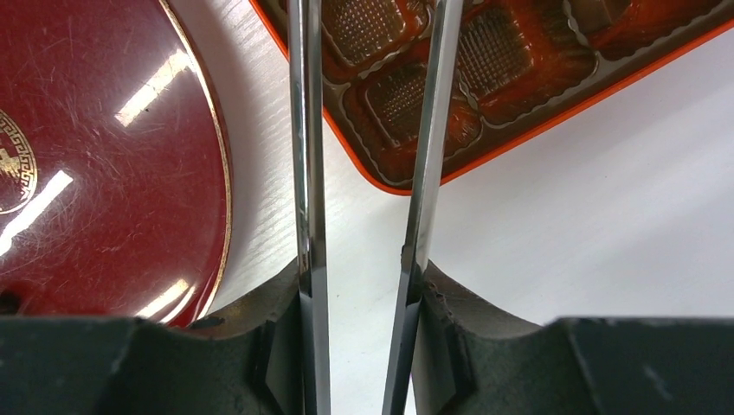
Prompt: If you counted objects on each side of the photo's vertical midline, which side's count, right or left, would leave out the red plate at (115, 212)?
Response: Right.

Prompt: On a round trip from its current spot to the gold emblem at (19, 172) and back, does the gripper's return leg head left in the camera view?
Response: No.

